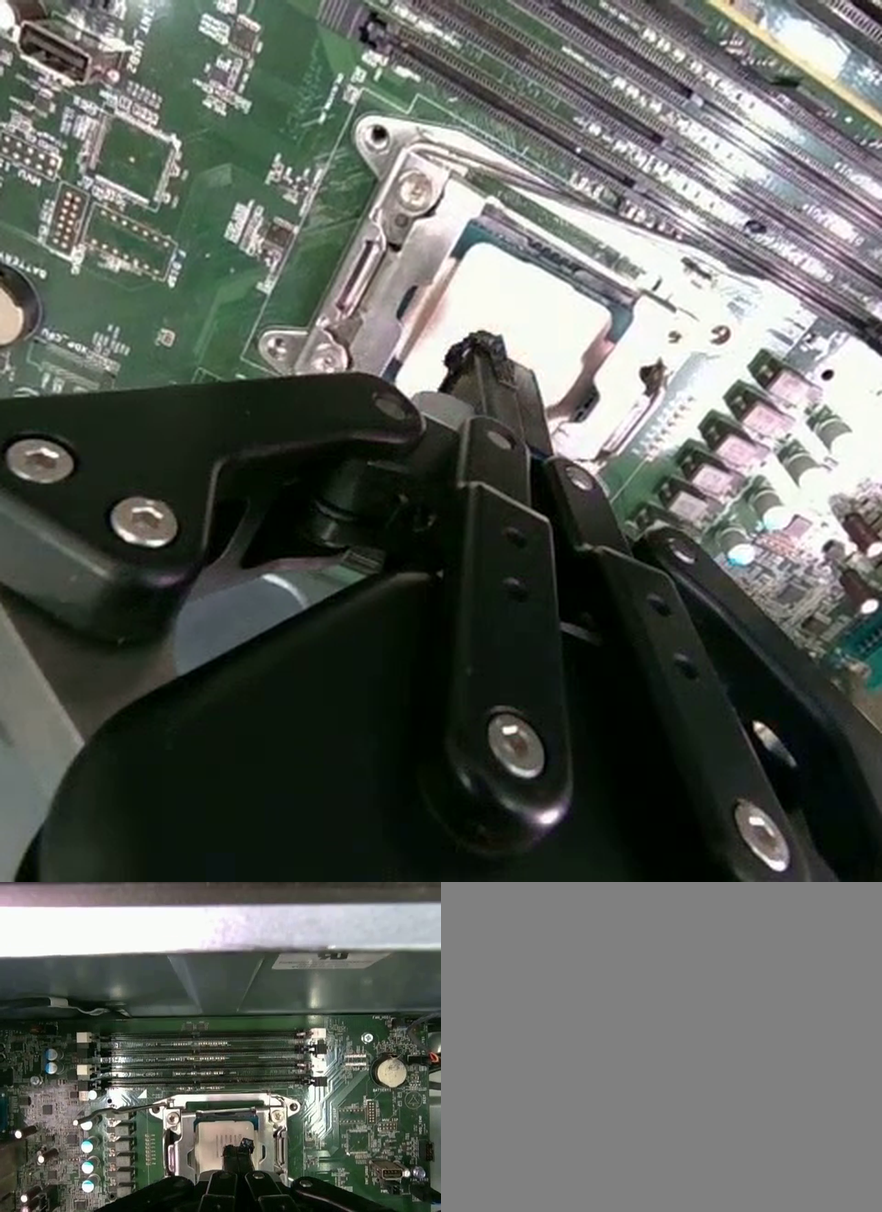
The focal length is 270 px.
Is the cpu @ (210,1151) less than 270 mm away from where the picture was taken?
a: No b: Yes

b: Yes

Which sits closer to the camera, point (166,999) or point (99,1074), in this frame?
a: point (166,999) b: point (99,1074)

a: point (166,999)

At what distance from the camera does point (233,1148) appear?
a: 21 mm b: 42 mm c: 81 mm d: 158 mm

d: 158 mm

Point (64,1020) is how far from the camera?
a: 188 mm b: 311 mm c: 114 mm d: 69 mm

a: 188 mm

